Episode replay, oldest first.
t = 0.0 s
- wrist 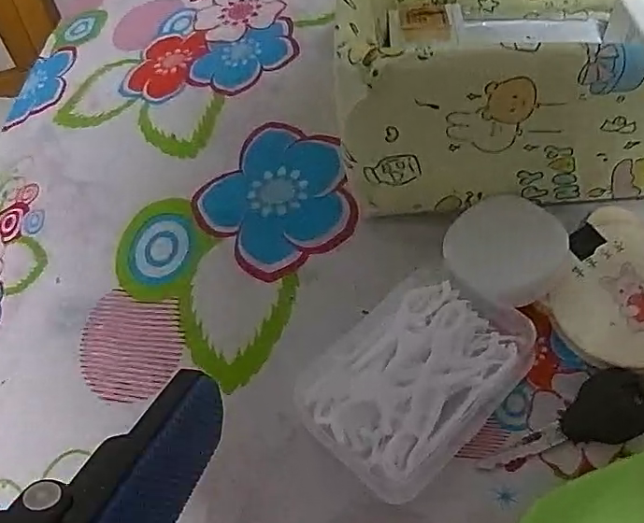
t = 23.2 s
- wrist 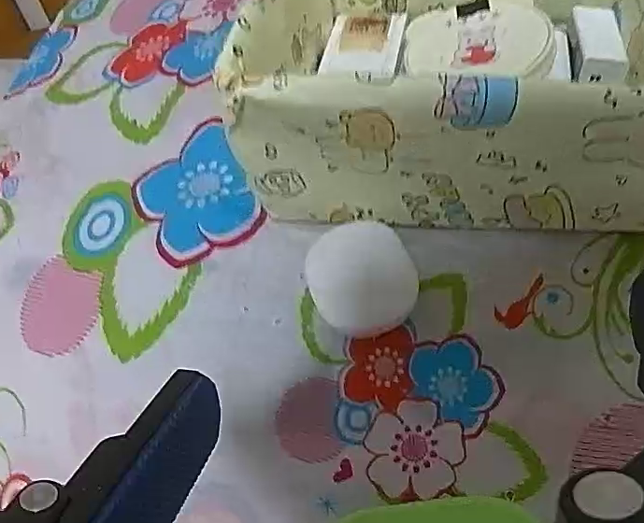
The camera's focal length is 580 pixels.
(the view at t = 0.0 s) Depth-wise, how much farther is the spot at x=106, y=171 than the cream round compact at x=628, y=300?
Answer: Something like 10.1cm.
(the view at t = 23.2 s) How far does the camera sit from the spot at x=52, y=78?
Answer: Roughly 39.9cm.
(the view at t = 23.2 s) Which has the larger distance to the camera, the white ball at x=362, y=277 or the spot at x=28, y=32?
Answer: Probably the spot at x=28, y=32.
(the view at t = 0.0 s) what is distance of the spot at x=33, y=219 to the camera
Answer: Looks like 31.1cm.
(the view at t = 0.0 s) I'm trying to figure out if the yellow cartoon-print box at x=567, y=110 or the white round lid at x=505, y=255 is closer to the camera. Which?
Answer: Should be the yellow cartoon-print box.
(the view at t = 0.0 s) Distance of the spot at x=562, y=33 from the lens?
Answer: It's about 30.8cm away.
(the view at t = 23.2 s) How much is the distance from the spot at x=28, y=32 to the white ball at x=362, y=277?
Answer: Straight line: 81.5cm.
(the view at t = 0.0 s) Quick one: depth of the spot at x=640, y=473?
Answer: 18.4cm from the camera.
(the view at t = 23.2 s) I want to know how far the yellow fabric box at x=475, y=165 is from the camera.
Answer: I'd estimate 21.8cm.
